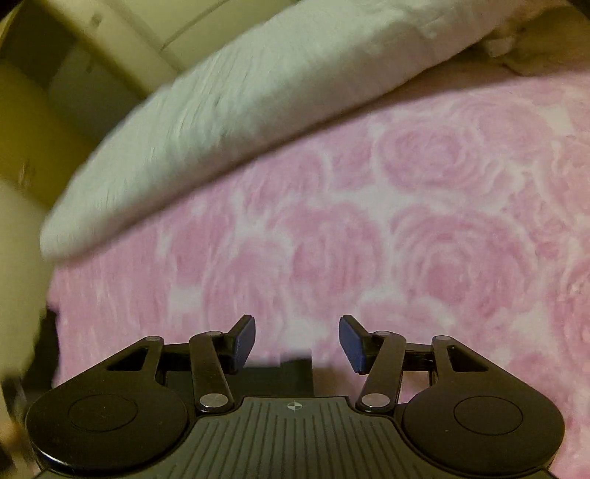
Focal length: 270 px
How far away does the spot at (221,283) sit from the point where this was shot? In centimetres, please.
32.4 cm

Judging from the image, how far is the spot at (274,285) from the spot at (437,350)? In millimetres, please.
216 mm

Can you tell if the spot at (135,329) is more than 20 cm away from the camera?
yes

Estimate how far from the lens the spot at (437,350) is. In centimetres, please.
7.6 cm

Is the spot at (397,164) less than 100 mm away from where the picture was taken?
no

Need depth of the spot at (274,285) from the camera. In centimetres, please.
28.3 cm

